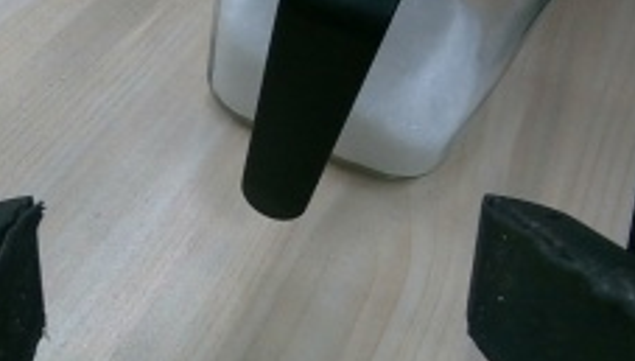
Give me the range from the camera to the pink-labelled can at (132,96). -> no pink-labelled can visible
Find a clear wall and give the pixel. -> clear wall not visible
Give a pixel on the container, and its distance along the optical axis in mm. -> (401,62), 138 mm
